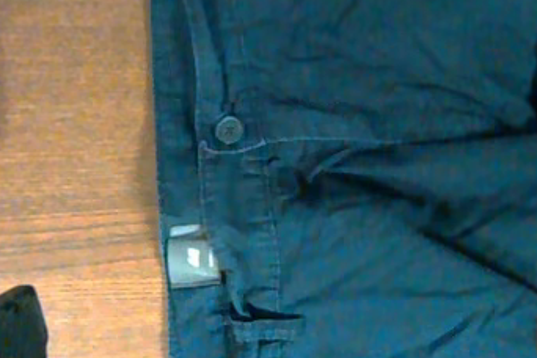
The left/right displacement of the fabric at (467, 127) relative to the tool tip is 10.9 cm right.
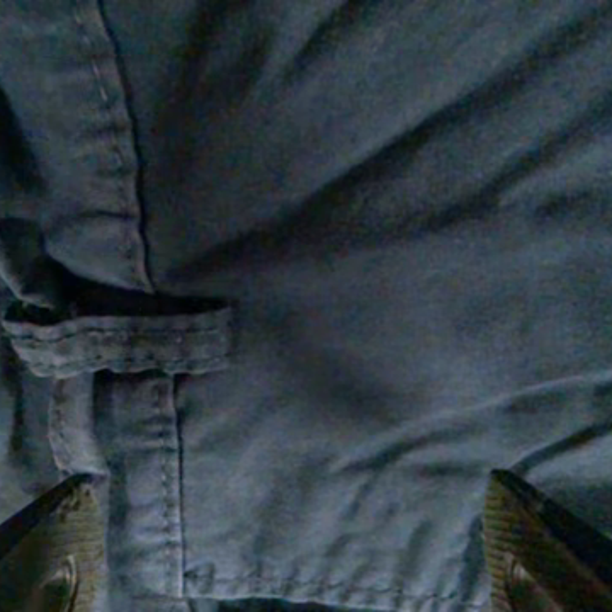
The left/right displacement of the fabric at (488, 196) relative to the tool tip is 4.5 cm right.
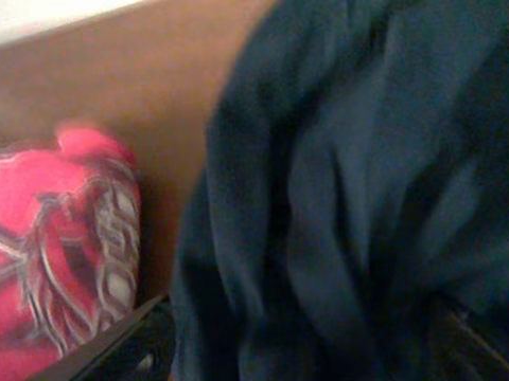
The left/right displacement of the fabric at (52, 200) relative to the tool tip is 12.8 cm left.
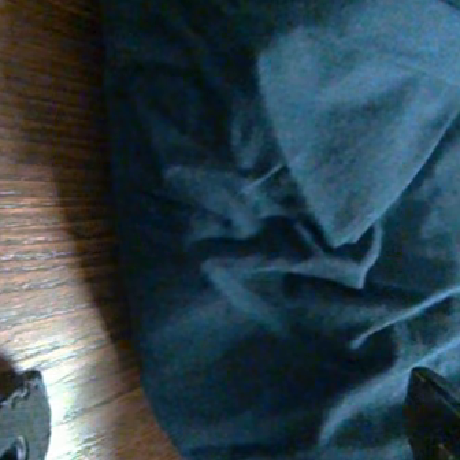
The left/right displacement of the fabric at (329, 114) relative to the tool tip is 2.5 cm right.
